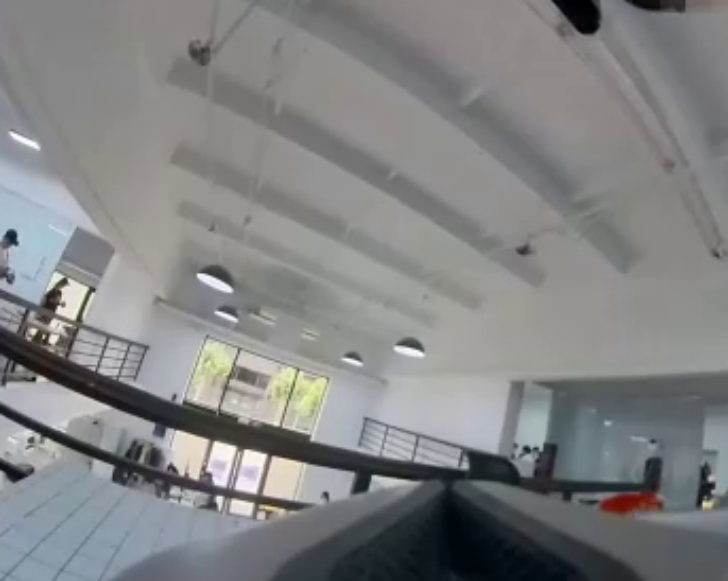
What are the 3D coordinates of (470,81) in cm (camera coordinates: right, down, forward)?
(74.4, -164.3, 217.1)

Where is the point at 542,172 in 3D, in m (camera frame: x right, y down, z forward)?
(1.614, -1.151, 2.618)

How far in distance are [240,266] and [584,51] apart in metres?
6.221

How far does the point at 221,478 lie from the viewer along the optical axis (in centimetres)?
609.5

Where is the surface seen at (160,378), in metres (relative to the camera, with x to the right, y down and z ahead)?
(-4.242, 1.696, 6.141)

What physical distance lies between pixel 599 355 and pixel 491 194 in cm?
248.5

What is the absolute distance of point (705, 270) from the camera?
7.876ft

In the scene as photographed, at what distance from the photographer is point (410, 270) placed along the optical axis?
507.1 cm

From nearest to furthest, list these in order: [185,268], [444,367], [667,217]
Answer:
1. [667,217]
2. [444,367]
3. [185,268]

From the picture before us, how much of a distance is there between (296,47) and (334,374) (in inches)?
218.22

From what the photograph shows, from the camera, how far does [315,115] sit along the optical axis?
3.122m

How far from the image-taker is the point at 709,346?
219.4 cm

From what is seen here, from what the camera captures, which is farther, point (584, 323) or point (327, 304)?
point (327, 304)

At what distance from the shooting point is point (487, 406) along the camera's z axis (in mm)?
4483

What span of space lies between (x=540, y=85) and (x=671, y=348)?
10.523 feet

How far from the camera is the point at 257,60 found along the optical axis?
8.685 feet

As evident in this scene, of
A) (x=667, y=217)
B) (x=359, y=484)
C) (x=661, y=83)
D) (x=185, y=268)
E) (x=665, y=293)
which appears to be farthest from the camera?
(x=185, y=268)

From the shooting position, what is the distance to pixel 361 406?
6412 mm

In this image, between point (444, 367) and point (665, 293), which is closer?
point (665, 293)

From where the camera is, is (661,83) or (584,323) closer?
(661,83)

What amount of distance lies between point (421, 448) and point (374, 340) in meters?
2.695

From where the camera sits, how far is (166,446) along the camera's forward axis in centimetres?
609.2

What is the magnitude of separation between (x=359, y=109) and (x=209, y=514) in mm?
3144
